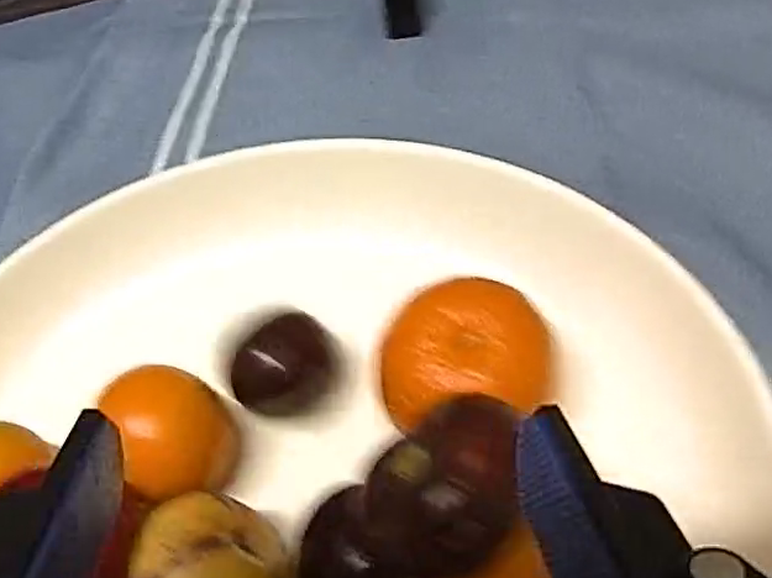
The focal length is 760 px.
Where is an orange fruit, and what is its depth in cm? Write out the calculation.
Pixel: (468, 335)
Endpoints: (380, 365), (550, 336)
Size in the image = √((550 - 380)² + (365 - 336)²) = 172 px
True size ≈ 4.2 cm
Distance = focal length · true size / size in the image = 760 · 4.2 / 172 = 18.6 cm
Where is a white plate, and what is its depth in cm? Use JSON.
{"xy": [331, 229], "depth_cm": 23.7}
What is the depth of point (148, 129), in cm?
32.1
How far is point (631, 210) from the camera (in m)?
0.238
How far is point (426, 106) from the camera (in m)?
0.299
